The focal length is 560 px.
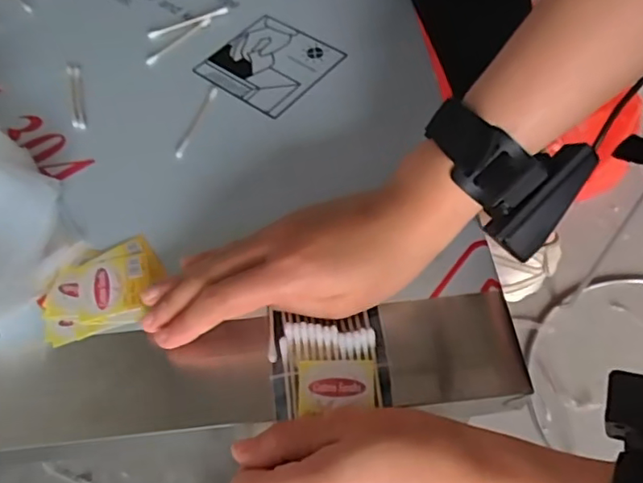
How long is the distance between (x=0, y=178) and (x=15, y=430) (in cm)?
15.5

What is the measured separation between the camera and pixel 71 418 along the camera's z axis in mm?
295

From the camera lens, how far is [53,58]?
46.8 centimetres

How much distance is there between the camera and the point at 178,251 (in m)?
0.351

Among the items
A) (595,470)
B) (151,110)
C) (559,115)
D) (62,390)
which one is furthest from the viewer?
(151,110)

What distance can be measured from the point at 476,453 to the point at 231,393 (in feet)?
0.423

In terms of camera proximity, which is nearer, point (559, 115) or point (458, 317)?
point (559, 115)

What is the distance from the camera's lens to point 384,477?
0.243 m

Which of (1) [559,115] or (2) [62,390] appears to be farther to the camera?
(2) [62,390]

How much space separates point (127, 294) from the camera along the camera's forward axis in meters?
0.335

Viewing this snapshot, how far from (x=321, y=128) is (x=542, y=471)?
0.889ft

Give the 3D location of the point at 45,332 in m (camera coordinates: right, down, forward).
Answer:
(-0.160, 0.053, 0.327)

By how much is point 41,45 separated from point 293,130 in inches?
9.58

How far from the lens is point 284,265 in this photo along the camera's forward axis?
0.932ft

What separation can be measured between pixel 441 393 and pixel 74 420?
19.2 cm

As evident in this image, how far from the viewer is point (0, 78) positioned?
0.461 m

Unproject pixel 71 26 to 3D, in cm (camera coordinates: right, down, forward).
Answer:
(-21.9, -18.9, 49.0)

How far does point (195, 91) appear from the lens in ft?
1.421

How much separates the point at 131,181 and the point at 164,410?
0.543ft

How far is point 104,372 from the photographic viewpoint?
312mm

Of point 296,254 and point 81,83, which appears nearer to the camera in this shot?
point 296,254

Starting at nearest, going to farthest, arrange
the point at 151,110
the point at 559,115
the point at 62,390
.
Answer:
the point at 559,115
the point at 62,390
the point at 151,110

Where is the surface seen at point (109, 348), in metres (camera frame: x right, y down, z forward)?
(-0.120, 0.061, 0.320)
